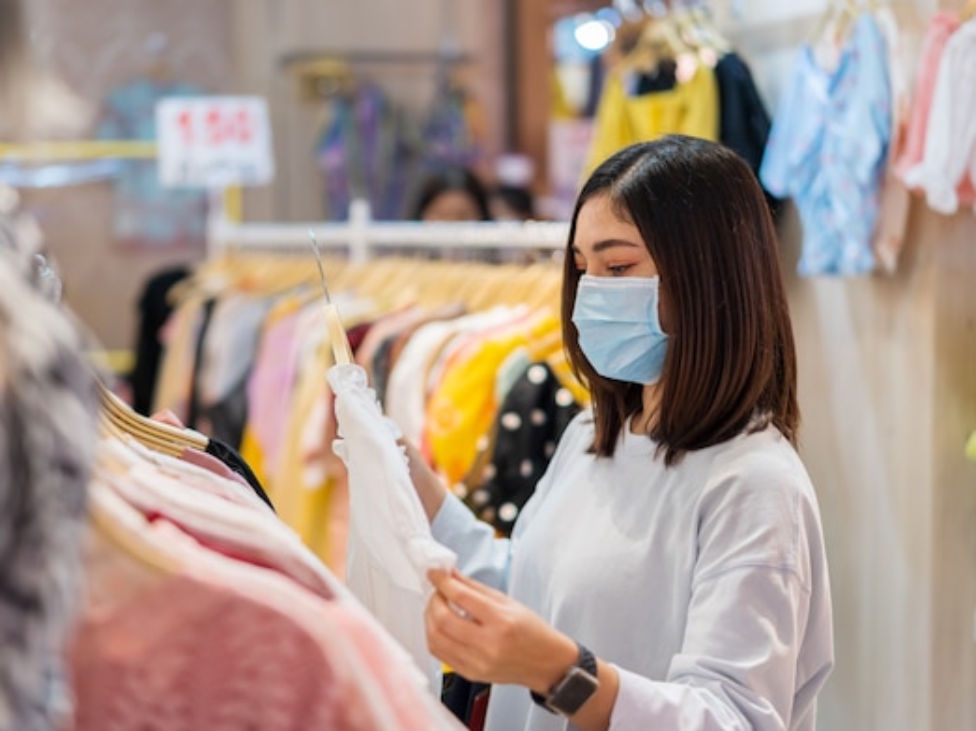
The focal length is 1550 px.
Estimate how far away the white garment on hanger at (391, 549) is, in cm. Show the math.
Edge pixels: (338, 365), (438, 694)
Real size: about 33.2 cm
Size in the image = sqrt((438 - 338)^2 + (694 - 365)^2) = 344 px
Depth = focal length * real size / size in the image = 1550 * 33.2 / 344 = 149.6 cm
